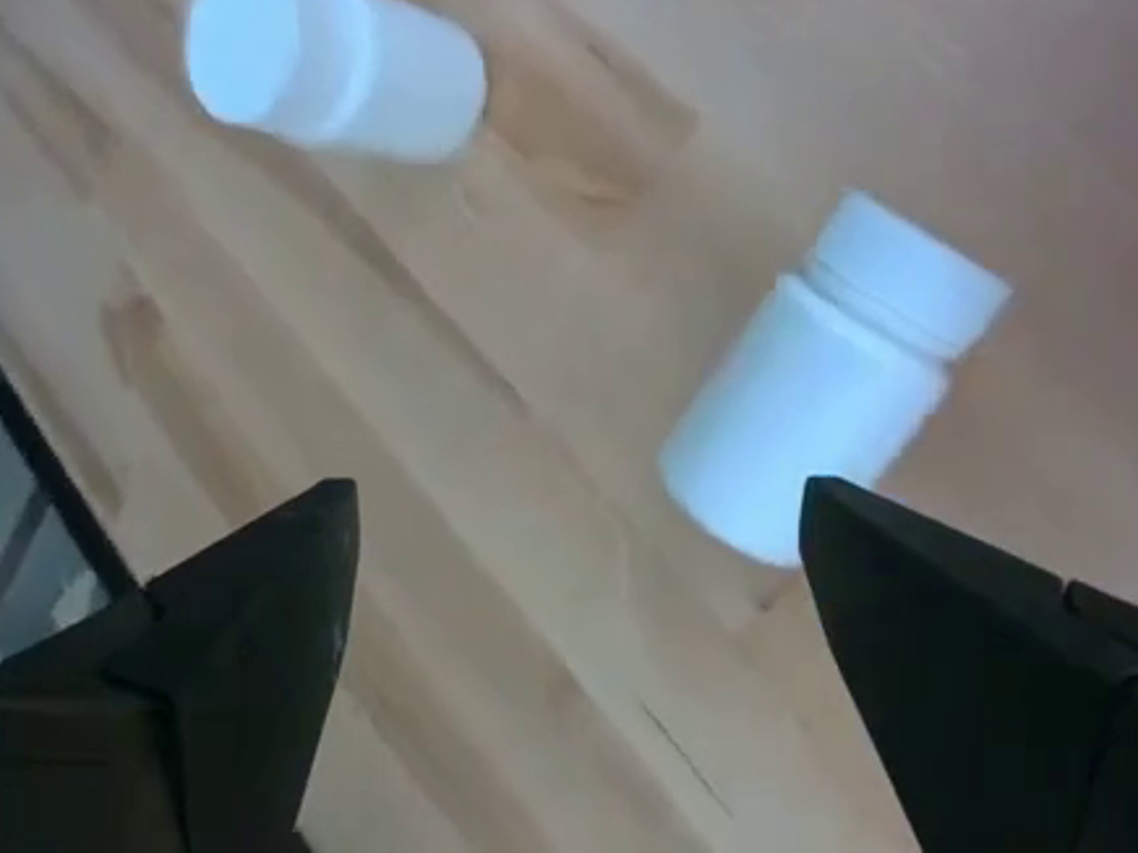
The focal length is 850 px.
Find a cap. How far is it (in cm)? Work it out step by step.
Pixel: (886, 269)
Edges: (824, 233), (985, 329)
Apparent size = √((985 − 824)² + (329 − 233)²) = 187 px
Real size ≈ 3.4 cm
Depth = focal length × real size ÷ apparent size = 850 × 3.4 ÷ 187 = 15.5 cm
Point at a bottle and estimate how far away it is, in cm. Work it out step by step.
Pixel: (823, 392)
Edges: (720, 541), (931, 236)
Apparent size = √((931 − 720)² + (541 − 236)²) = 371 px
Real size ≈ 6.9 cm
Depth = focal length × real size ÷ apparent size = 850 × 6.9 ÷ 371 = 15.8 cm
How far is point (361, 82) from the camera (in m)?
0.19
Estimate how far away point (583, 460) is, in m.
0.23
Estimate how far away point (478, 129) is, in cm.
23.5
